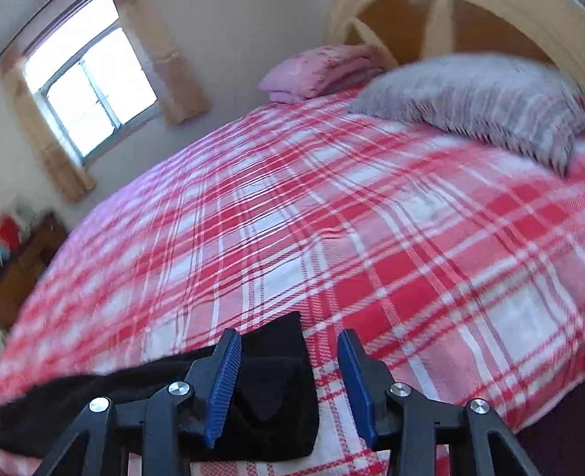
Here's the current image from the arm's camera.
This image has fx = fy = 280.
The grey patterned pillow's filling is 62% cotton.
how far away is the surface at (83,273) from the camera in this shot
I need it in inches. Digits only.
23.3
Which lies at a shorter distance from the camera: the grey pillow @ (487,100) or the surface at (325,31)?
grey pillow @ (487,100)
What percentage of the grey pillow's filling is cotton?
62%
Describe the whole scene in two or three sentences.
A bed is covered with a red and white checked fabric printed with small fruit, and dark cloth lies at its near edge by the black gripper fingers. Pink and grey pillows rest towards the far side, near a wooden headboard. A bright window with light brown curtains is at the upper left.
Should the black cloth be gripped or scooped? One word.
Gripped
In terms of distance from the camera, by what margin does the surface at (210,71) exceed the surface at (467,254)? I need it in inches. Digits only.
69.3
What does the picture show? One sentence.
Black gripper fingers are at a piece of black cloth on a bed with a red and white checked cover.
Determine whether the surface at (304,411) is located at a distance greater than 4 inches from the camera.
Yes.
